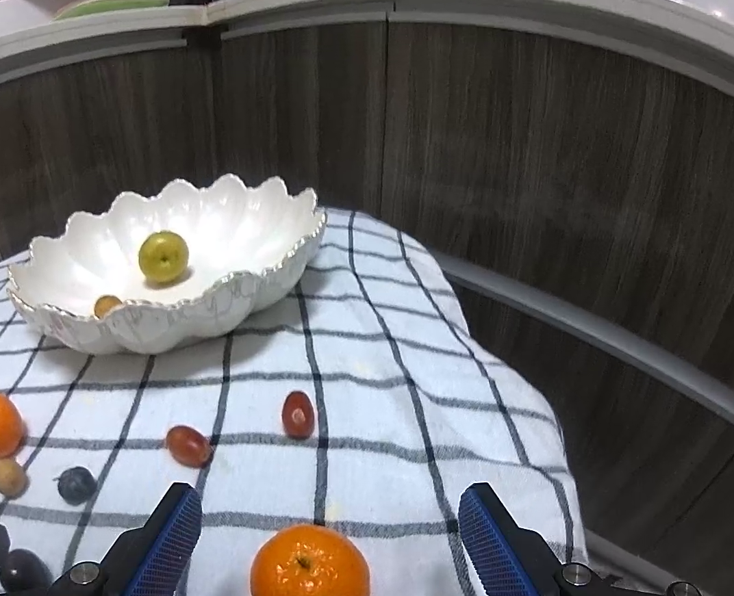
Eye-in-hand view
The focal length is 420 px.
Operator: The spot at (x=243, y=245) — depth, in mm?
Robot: 420 mm
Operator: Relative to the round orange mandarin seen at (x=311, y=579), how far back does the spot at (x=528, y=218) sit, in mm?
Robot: 354 mm
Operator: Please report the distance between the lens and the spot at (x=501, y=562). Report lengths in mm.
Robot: 78 mm
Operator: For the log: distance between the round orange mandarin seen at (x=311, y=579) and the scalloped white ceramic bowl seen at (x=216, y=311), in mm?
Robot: 175 mm
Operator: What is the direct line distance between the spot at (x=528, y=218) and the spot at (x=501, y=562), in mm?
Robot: 455 mm
